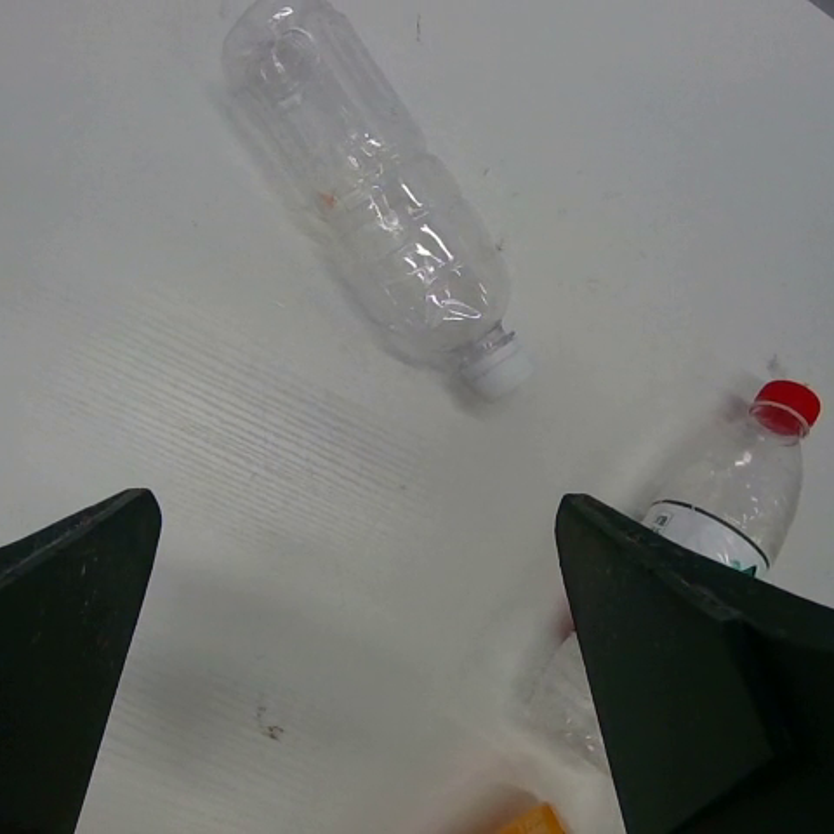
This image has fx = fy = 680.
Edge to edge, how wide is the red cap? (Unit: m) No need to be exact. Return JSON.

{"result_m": 0.03}

